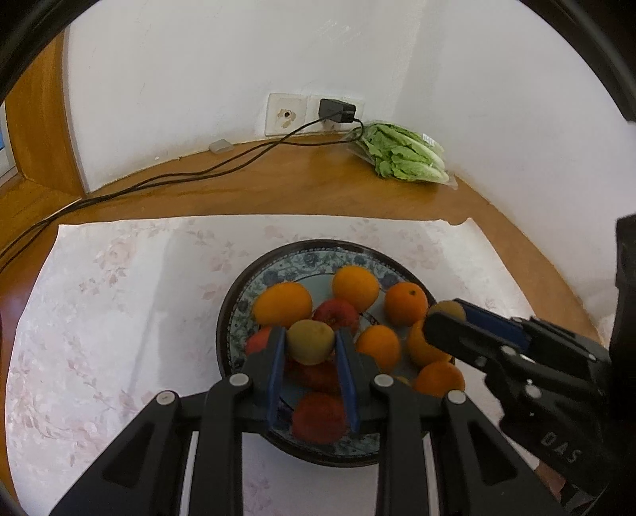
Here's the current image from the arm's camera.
Measured from the camera, the plate at 278,264 is 19cm away.
From the lens, the spot at 172,153 is about 32cm away.
Along the camera's viewing axis, the spot at 453,325 is 10cm out.
The real-world distance between the plate at 278,264 and the cloth at 119,302 is approximately 14cm.
From the viewpoint of this photo, the cloth at 119,302 is 15cm away.
